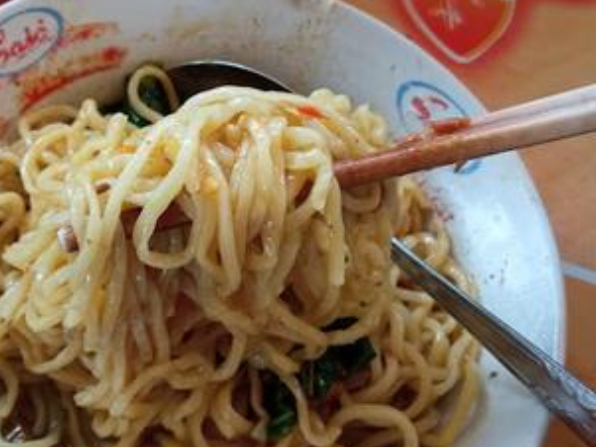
Tell me the distance from the viewpoint to the metal spoon @ 218,78. Reply in plain English.
Close to 43.9 cm.
